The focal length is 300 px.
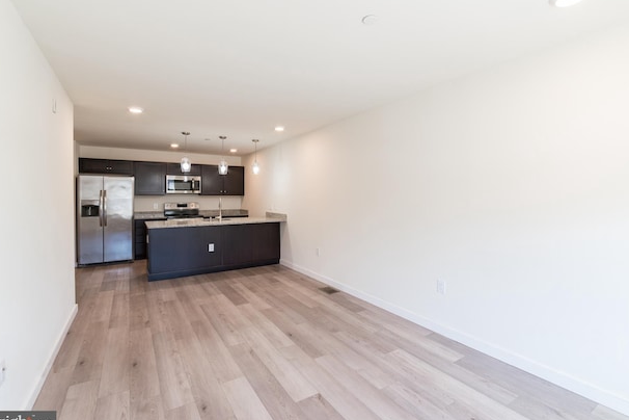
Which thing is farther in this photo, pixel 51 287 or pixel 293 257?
pixel 293 257

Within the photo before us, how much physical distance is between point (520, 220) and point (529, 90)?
38.1 inches

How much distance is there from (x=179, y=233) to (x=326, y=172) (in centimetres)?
251

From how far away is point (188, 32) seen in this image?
198cm

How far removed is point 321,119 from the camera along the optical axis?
13.5 feet

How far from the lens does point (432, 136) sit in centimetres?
293

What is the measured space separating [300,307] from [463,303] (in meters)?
1.75

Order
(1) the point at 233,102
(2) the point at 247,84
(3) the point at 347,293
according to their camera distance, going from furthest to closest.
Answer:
(3) the point at 347,293, (1) the point at 233,102, (2) the point at 247,84

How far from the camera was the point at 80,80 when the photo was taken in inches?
109

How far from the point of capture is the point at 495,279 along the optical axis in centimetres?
246

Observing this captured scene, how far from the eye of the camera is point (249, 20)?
1.85 m

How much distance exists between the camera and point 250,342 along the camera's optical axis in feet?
8.85

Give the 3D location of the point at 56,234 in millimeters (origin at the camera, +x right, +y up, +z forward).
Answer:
(-2201, -209, 2602)

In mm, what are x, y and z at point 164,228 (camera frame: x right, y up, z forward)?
(-2304, -281, 4675)

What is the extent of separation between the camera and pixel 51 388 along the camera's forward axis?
6.64ft

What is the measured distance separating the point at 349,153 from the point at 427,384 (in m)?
2.77

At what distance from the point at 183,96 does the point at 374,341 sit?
3074 mm

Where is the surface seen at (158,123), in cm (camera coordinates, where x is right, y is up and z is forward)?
(-220, 122, 429)

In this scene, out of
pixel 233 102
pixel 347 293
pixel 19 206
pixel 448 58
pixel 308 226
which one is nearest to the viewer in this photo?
pixel 19 206

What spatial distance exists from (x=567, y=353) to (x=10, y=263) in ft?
11.3

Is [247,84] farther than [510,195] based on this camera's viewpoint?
Yes

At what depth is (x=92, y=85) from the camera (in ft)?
9.47

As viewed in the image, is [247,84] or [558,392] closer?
[558,392]
